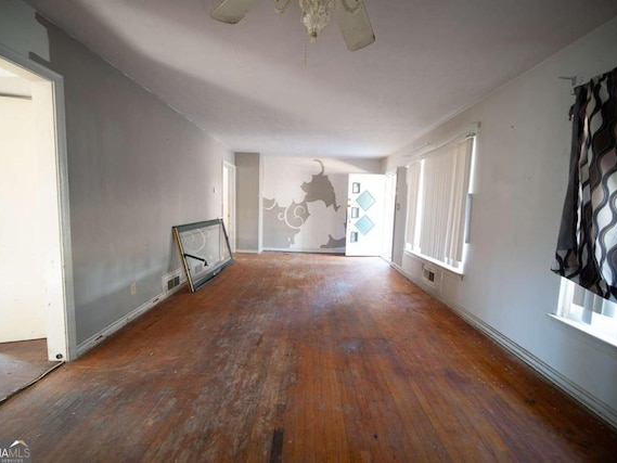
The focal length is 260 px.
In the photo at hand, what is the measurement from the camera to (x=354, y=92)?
2.65 metres

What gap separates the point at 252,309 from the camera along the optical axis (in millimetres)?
3037

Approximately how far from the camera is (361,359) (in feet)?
6.92

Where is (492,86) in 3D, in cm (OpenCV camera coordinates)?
(173, -137, 241)

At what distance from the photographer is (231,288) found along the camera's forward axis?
3764mm

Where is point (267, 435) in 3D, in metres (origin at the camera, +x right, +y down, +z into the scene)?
(-0.22, 1.10, 1.39)

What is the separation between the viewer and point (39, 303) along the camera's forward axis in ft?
7.12

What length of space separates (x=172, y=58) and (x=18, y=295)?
234 centimetres

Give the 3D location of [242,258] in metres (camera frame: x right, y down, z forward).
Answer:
(-1.48, 0.61, 5.76)

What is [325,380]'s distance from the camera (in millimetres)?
1845

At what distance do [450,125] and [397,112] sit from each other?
718 mm

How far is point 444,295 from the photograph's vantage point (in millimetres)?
3322

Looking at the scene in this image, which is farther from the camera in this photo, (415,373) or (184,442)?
(415,373)

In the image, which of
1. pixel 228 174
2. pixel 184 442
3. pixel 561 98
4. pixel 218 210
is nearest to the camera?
pixel 184 442

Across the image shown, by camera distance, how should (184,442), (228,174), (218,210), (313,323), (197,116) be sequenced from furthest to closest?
(228,174) → (218,210) → (197,116) → (313,323) → (184,442)

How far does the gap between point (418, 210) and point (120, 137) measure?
4.03 meters

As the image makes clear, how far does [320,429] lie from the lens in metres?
1.43

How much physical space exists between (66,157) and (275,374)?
219 cm

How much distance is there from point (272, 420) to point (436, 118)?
3.68 metres

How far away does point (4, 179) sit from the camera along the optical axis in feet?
6.71

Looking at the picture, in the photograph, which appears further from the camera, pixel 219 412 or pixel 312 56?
pixel 312 56

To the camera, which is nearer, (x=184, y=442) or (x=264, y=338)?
(x=184, y=442)

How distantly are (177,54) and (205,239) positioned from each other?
9.39 feet
